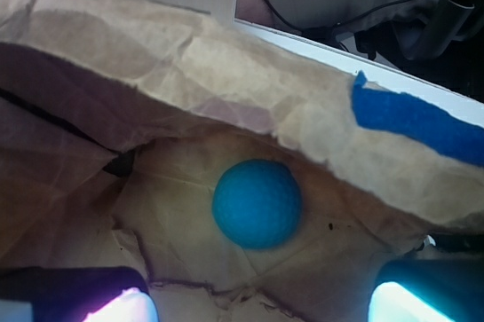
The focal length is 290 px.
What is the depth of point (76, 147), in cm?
7.6
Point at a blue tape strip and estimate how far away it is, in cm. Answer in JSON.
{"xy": [438, 126], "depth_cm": 5.5}
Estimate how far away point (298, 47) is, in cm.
19.0
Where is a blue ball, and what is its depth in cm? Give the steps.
Location: (257, 204)
Edges: (256, 159), (256, 249)
Size in pixels = 249 - 159 = 90 px
Physical size ≈ 4.0 cm
Distance from the camera = focal length · physical size / size in pixels = 290 · 4.0 / 90 = 12.9 cm
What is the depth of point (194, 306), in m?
0.13
